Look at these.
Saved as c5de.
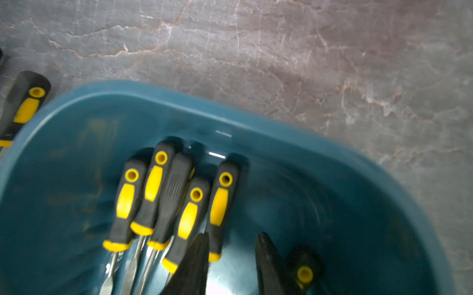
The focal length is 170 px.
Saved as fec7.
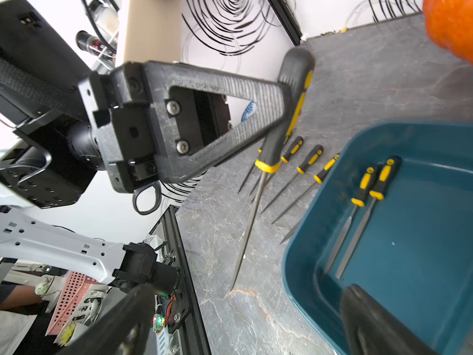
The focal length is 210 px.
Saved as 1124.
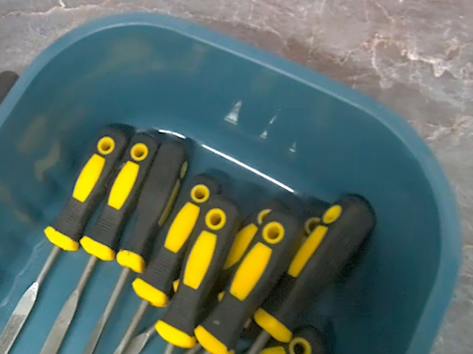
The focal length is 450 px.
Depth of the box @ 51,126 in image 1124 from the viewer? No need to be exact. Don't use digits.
Nineteen centimetres

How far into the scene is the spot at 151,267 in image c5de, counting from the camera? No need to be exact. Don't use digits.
Twelve centimetres

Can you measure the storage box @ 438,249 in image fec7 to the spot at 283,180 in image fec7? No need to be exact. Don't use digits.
Twenty-six centimetres

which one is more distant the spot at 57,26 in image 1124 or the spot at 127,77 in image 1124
The spot at 57,26 in image 1124

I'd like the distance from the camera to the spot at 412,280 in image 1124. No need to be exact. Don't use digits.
Sixteen centimetres

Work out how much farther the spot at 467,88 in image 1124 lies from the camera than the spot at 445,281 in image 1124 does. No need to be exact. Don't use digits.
Ten centimetres

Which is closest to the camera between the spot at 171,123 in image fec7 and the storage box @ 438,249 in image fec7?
The spot at 171,123 in image fec7

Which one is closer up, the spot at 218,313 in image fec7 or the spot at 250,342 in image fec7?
The spot at 250,342 in image fec7

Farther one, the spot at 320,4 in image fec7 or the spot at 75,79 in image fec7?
The spot at 320,4 in image fec7

